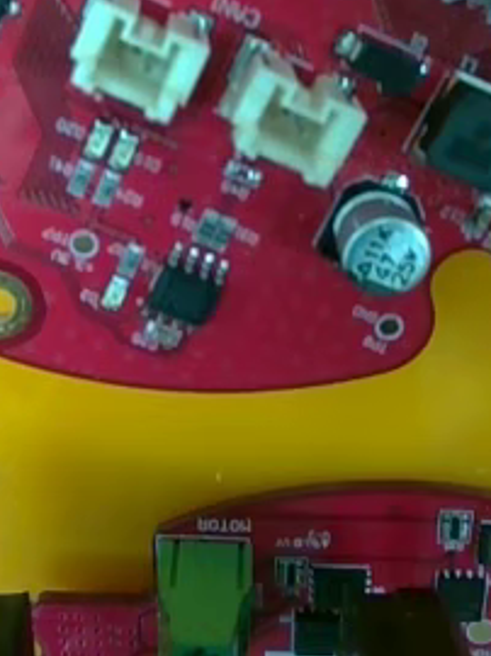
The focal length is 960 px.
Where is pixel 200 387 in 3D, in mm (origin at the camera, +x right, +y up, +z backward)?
(-4, -5, -79)

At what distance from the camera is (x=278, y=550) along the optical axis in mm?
112

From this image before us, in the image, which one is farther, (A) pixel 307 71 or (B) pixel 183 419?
(B) pixel 183 419

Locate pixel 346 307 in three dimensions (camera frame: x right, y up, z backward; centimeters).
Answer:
(0.8, 0.2, -7.6)

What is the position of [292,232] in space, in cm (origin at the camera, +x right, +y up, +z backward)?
(0.4, 0.7, -7.2)

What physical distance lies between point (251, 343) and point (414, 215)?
17 millimetres

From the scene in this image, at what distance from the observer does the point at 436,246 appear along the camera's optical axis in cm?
7.4

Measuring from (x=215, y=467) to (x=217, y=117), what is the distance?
1.98 inches

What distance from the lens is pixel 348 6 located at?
6.3 cm

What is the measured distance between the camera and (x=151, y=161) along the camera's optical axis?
68 millimetres

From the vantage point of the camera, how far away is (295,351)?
78 mm

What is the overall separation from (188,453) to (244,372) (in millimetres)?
30

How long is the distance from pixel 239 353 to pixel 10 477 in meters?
0.044

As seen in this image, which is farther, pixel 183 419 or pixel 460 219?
pixel 183 419

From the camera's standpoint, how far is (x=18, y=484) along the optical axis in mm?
110

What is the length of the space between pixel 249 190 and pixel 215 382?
1.7cm

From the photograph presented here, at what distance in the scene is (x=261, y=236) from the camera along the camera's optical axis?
7.2cm

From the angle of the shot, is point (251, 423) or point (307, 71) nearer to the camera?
point (307, 71)

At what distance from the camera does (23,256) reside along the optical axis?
0.236 feet

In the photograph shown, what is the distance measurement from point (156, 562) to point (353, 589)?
0.074 ft

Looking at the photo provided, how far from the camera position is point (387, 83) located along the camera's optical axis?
0.065 metres
